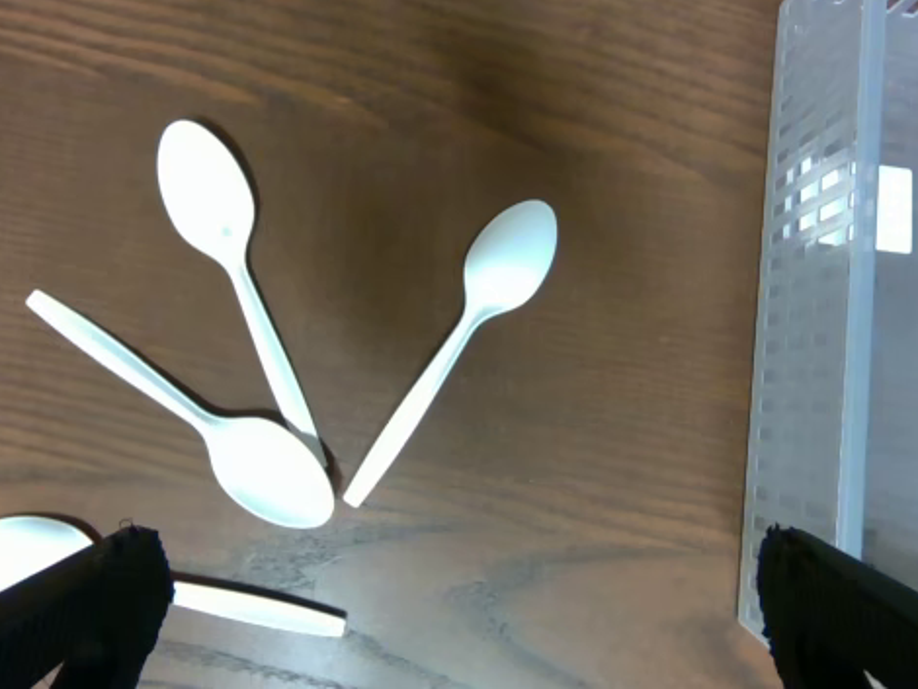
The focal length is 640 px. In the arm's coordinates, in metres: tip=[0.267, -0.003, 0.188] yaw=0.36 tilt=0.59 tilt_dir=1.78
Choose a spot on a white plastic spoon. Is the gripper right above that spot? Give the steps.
White plastic spoon: at (510, 258)
Going straight down, the gripper lands at: (410, 464)
Offset right in the image ≈ 0.046 m
Offset up in the image ≈ 0.097 m
Image right, in the arm's axes = (cos(yaw), sin(yaw)) = (cos(0.36), sin(0.36)) = (0.936, 0.352)
Image up, in the arm's axes = (-sin(yaw), cos(yaw)) = (-0.352, 0.936)
Move = offset right * image right + offset up * image up = 0.046 * (0.936, 0.352) + 0.097 * (-0.352, 0.936) = (0.009, 0.107) m
Goal = tip + move = (0.267, -0.003) + (0.009, 0.107) = (0.276, 0.104) m
Distance to move = sqrt(0.009^2 + 0.107^2) = 0.107 m
Lined up (within 0.02 m)? 0.107 >= 0.02, so no
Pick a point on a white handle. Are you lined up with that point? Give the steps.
White handle: at (81, 330)
Going straight down, the gripper lands at: (410, 464)
Offset right in the image ≈ -0.150 m
Offset up in the image ≈ 0.059 m
Image right, in the arm's axes = (cos(yaw), sin(yaw)) = (cos(0.36), sin(0.36)) = (0.936, 0.352)
Image up, in the arm's axes = (-sin(yaw), cos(yaw)) = (-0.352, 0.936)
Move = offset right * image right + offset up * image up = -0.150 * (0.936, 0.352) + 0.059 * (-0.352, 0.936) = (-0.161, 0.002) m
Goal = tip + move = (0.267, -0.003) + (-0.161, 0.002) = (0.106, -0.001) m
Distance to move = sqrt((-0.161)^2 + 0.002^2) = 0.161 m
Lined up (within 0.02 m)? 0.161 >= 0.02, so no
